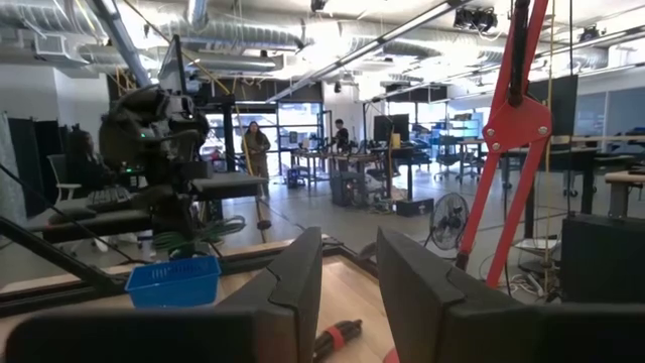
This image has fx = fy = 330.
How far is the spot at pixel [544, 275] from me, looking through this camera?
The distance between the lens and the spot at pixel [544, 275] is 2.41 m.
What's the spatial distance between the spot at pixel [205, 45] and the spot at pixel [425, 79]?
A straight line from the spot at pixel [205, 45] to the spot at pixel [425, 79] would be 3.59 m long.
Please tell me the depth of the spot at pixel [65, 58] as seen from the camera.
The camera sees the spot at pixel [65, 58] at a depth of 4.48 m.
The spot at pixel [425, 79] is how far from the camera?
From the viewpoint of this photo, the spot at pixel [425, 79] is 5.52 m away.
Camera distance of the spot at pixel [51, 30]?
Seen from the camera, the spot at pixel [51, 30] lies at a depth of 3.84 m.
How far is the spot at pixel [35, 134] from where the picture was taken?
The spot at pixel [35, 134] is at a depth of 4.80 m.
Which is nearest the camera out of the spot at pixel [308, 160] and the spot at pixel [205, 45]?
Between the spot at pixel [205, 45] and the spot at pixel [308, 160], the nearer to the camera turns out to be the spot at pixel [205, 45].
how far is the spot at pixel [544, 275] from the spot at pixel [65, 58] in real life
The spot at pixel [544, 275] lies at a distance from the spot at pixel [65, 58] of about 6.11 m.
